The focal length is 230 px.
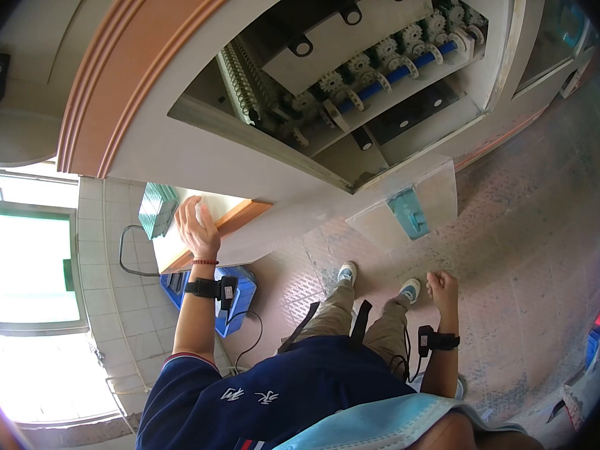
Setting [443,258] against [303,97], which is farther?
[443,258]

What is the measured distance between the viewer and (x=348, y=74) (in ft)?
1.290

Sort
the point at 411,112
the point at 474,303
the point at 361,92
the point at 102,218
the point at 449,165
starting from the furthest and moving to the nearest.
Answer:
the point at 102,218, the point at 474,303, the point at 449,165, the point at 411,112, the point at 361,92

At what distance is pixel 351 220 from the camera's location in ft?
2.757

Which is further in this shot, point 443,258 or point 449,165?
point 443,258

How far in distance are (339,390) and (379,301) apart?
45.39 inches

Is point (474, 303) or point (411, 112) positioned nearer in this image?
point (411, 112)

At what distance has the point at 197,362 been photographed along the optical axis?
28.4cm

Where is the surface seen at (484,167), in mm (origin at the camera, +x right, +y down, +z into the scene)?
(1032, -309, 950)

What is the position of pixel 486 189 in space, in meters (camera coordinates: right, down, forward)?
(1.021, -0.181, 0.941)

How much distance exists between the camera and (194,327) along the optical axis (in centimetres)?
35.9

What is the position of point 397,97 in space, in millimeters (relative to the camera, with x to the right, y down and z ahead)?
(204, -265, 396)

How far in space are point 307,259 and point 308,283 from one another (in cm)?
15.7

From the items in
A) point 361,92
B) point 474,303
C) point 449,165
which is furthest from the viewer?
point 474,303

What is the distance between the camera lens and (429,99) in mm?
506

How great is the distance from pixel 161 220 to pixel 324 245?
1.060 m

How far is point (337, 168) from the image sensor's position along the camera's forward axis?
63.0cm

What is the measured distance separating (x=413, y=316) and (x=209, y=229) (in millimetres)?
1239

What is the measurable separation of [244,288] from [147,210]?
1031mm

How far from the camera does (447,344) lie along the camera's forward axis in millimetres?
356

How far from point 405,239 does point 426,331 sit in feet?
2.702

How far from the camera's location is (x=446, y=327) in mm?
376

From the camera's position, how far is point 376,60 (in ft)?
1.208
